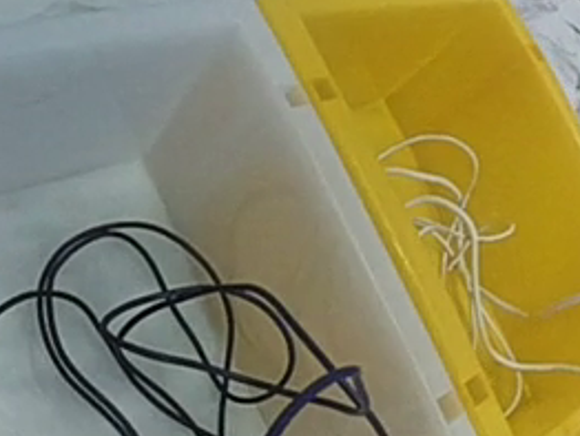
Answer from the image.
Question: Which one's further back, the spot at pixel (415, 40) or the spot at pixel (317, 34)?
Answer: spot at pixel (415, 40)

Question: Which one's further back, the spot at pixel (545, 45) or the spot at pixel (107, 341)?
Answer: spot at pixel (545, 45)

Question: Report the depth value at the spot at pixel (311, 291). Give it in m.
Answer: 0.202

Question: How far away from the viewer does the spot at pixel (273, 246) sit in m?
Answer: 0.210

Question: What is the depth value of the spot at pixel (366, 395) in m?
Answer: 0.194

